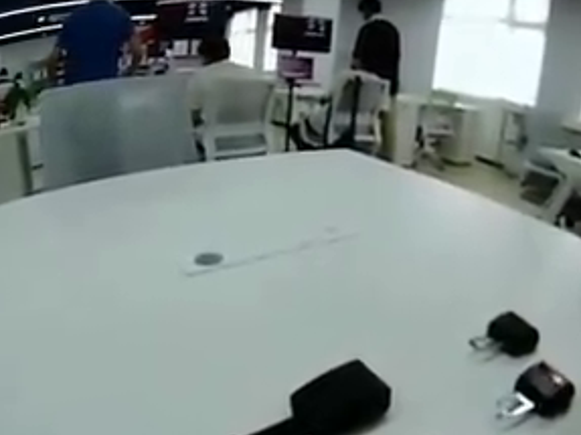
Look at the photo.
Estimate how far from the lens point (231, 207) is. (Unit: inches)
Somewhere near 32.2 inches.

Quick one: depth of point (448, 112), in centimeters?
Point (448, 112) sits about 460.7 centimeters away.

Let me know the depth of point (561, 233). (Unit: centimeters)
Roughly 76.3 centimeters from the viewpoint.

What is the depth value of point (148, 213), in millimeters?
Maybe 790 millimeters.

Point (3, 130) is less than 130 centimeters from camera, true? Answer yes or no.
no

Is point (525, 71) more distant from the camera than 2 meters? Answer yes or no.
yes

